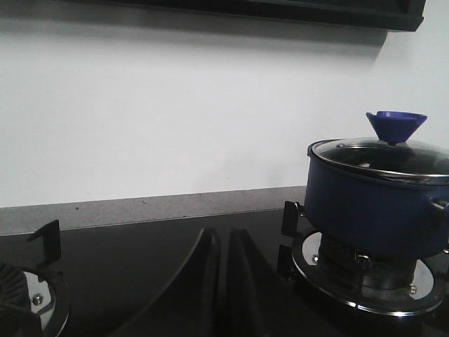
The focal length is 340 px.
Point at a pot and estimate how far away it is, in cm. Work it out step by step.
Pixel: (377, 191)
Edge pixels: (376, 114), (376, 255)
Span in the image = 255 − 114 = 141 px
Actual span ≈ 14.3 cm
Depth = focal length × actual span / span in the image = 340 × 14.3 / 141 = 34.5 cm
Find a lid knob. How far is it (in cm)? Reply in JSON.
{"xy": [393, 126], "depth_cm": 35.8}
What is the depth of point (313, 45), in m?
0.62
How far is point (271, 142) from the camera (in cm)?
65.0
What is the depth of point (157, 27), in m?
0.52
